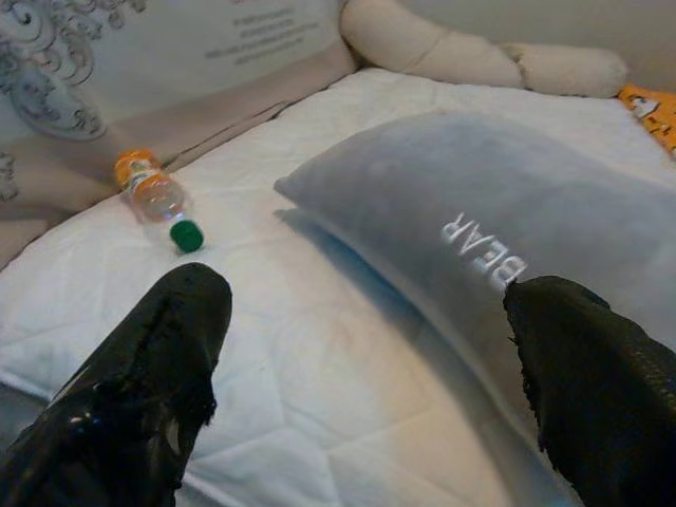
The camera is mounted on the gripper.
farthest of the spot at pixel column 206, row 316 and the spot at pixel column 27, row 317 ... the spot at pixel column 27, row 317
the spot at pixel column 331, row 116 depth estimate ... 83.0cm
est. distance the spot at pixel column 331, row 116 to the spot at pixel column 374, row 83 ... 27.8cm
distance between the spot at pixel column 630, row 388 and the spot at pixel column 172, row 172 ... 60.7cm
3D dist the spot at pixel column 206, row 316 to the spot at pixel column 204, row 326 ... 0.3cm
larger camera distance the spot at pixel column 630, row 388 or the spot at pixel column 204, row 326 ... the spot at pixel column 204, row 326
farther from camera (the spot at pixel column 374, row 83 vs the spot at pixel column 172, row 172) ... the spot at pixel column 374, row 83
